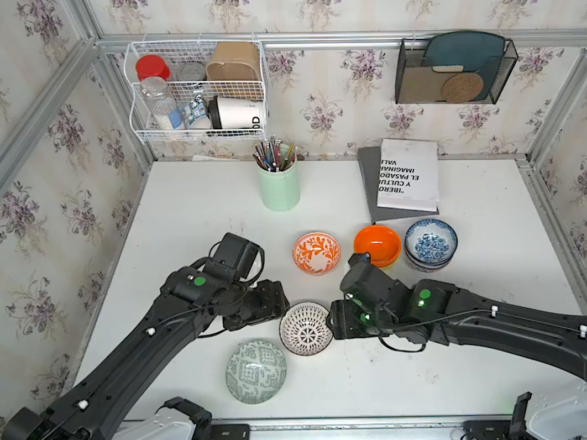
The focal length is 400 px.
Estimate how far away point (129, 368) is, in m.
0.45
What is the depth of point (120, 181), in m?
1.12
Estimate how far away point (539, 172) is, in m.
1.26
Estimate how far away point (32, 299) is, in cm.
78.7
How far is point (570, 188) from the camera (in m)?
1.11
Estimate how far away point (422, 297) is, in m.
0.57
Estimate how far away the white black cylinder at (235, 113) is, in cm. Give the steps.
Physical size ≈ 12.4 cm
Endpoints: (208, 113), (262, 113)
Size in the image = 262 − 208 = 54 px
Distance = focal length × physical size / size in the image = 400 × 12.4 / 54 = 91.9 cm
